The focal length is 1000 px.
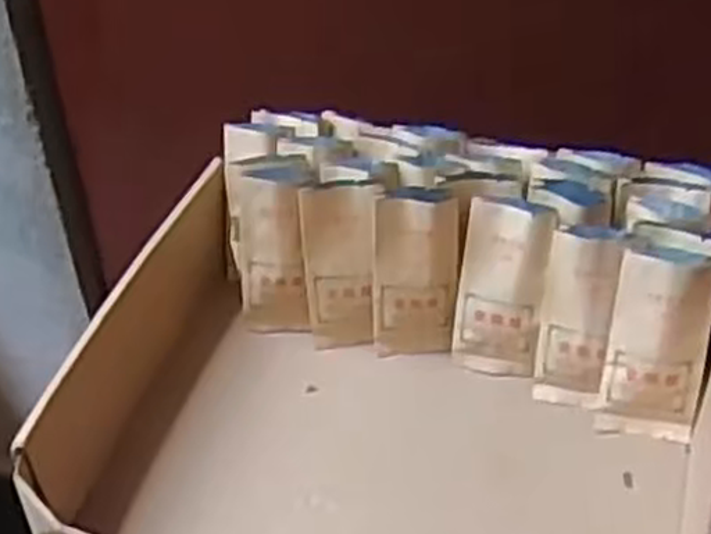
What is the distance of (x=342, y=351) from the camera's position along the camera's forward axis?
2.103 ft

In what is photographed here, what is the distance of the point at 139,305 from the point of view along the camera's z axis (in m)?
0.582

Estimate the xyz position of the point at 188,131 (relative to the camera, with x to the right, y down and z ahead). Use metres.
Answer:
(-0.146, -0.118, 0.861)

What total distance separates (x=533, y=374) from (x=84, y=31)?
441 mm

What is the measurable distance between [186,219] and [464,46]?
331 millimetres

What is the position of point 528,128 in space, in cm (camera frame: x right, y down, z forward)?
(14.2, -11.4, 83.6)

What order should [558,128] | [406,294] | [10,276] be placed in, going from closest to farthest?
[406,294] < [558,128] < [10,276]

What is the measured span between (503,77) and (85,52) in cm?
34.3

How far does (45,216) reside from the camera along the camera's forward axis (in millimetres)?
868

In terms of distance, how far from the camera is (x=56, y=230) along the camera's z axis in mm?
877

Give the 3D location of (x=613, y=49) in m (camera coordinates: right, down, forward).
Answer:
(0.201, -0.170, 0.798)

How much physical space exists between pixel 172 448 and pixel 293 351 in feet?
0.350

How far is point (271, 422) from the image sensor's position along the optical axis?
1.952 feet

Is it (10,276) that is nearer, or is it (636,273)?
(636,273)

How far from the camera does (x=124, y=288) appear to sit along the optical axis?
57.3 cm

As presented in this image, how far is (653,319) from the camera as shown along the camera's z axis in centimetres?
55.4

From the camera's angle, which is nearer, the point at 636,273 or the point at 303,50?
the point at 636,273

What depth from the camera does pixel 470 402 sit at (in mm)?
604

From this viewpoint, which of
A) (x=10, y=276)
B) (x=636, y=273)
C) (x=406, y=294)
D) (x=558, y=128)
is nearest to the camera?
(x=636, y=273)

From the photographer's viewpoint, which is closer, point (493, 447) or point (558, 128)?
point (493, 447)

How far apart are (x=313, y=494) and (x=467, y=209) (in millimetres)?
185

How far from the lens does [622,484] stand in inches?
22.18

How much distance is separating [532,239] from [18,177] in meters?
0.478
